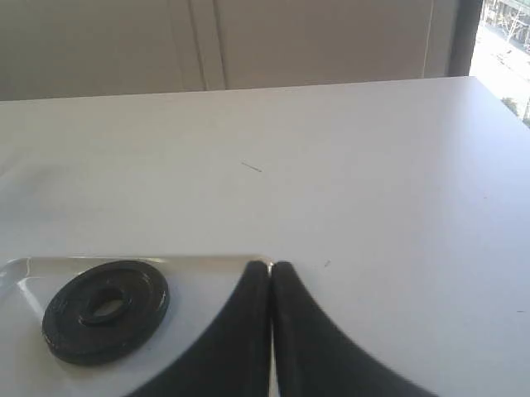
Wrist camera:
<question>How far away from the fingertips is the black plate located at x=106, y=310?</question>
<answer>approx 25.0 cm</answer>
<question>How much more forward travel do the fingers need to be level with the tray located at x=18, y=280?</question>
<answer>Approx. 20.2 cm.</answer>
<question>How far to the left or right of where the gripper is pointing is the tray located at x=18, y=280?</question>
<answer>Probably 21.0 cm to the left.</answer>
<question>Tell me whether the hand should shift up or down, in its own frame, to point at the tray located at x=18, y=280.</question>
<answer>Go down.</answer>
